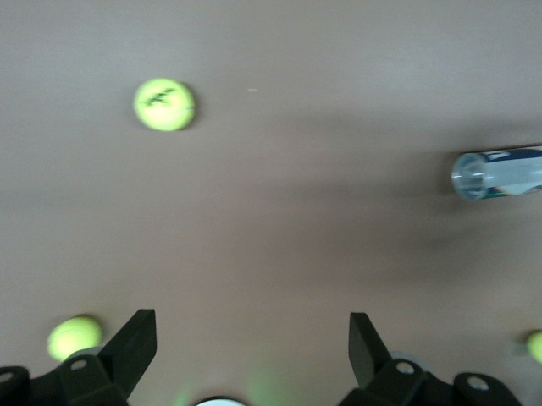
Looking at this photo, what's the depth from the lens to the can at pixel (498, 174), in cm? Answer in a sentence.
Looking through the camera, the can at pixel (498, 174) is about 49.4 centimetres away.
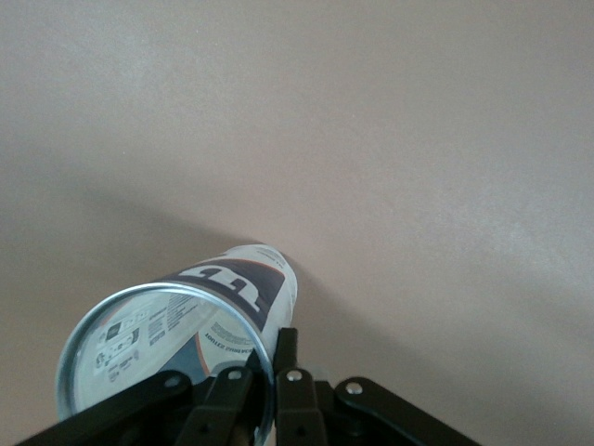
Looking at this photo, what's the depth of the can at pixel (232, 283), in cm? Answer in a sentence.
Looking through the camera, the can at pixel (232, 283) is about 15.0 centimetres away.
